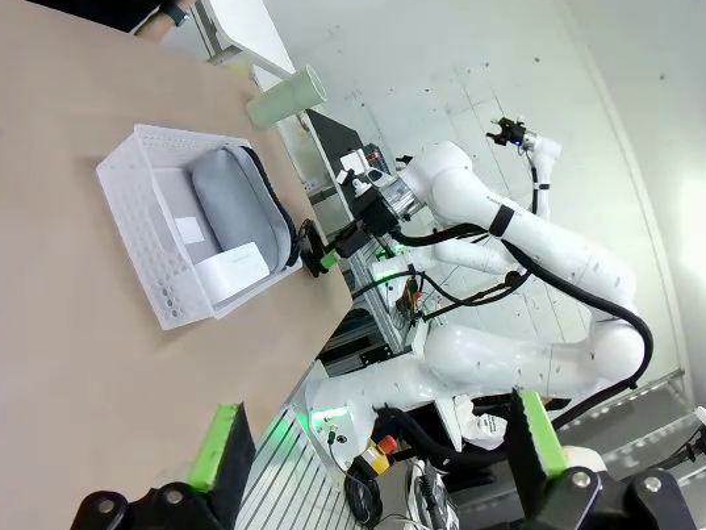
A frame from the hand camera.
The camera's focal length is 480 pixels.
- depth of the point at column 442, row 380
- 907 millimeters
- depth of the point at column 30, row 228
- 348 millimeters
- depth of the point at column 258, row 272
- 573 millimeters
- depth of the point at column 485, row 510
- 2249 millimeters
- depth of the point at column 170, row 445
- 415 millimeters
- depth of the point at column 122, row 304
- 431 millimeters
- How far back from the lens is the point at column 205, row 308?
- 451 millimeters
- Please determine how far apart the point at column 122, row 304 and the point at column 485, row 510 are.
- 2409 millimeters
